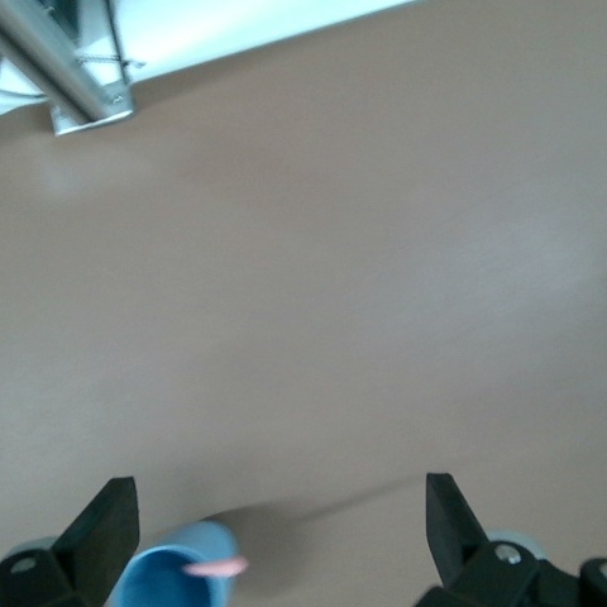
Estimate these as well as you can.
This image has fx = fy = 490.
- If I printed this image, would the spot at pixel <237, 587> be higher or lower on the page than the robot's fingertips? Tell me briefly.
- The spot at pixel <237, 587> is lower in the image.
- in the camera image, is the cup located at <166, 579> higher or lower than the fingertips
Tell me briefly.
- In the camera image, the cup located at <166, 579> appears lower than the fingertips.
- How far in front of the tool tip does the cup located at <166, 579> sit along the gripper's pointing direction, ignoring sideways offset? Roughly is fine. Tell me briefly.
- Approx. 8 inches.
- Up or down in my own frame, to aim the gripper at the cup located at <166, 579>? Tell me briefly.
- The gripper should go down.
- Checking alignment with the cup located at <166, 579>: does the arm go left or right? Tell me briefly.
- Left.
